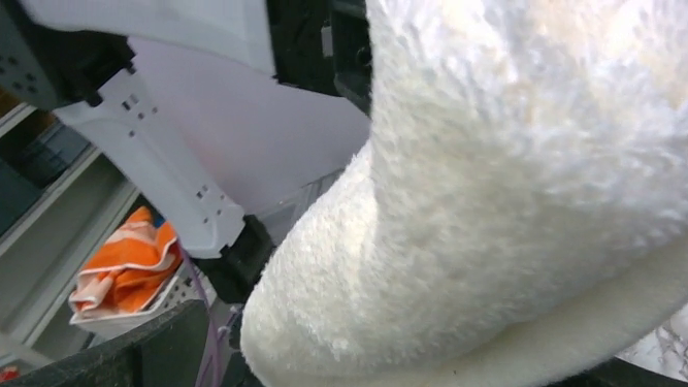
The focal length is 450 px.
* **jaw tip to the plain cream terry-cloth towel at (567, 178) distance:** 10.7cm.
